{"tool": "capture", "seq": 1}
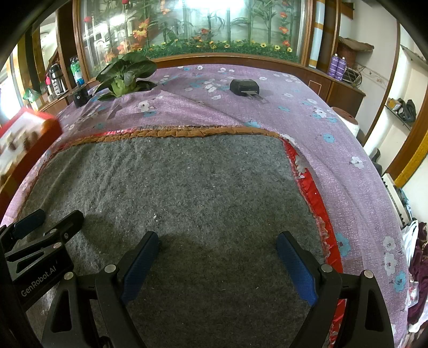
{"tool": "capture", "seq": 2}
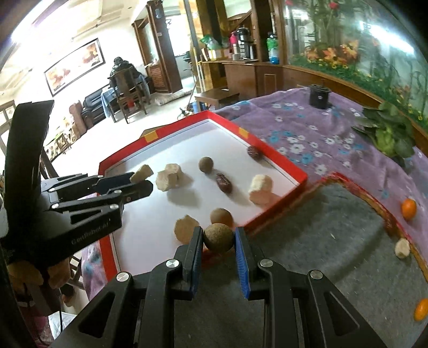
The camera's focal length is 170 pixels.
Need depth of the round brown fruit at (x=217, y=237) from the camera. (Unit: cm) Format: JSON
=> {"answer_cm": 10.9}
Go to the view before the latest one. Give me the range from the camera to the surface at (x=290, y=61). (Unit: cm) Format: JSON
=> {"answer_cm": 88.6}
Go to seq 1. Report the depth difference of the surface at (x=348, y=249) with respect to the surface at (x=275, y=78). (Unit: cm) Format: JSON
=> {"answer_cm": -27.6}
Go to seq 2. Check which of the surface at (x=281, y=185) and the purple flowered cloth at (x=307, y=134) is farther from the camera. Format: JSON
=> {"answer": "purple flowered cloth at (x=307, y=134)"}
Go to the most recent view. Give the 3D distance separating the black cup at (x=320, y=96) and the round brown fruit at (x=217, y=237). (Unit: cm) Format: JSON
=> {"answer_cm": 46.7}
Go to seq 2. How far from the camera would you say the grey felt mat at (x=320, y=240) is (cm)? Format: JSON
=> {"answer_cm": 14.9}
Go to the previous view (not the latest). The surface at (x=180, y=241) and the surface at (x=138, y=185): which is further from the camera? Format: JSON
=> {"answer": "surface at (x=138, y=185)"}
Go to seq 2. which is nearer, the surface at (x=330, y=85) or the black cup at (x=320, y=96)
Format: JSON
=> {"answer": "black cup at (x=320, y=96)"}
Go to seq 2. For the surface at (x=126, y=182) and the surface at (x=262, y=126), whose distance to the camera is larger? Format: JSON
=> {"answer": "surface at (x=262, y=126)"}
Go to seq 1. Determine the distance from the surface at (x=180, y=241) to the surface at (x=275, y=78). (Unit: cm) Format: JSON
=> {"answer_cm": 49.1}
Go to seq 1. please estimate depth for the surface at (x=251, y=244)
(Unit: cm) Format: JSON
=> {"answer_cm": 11.3}
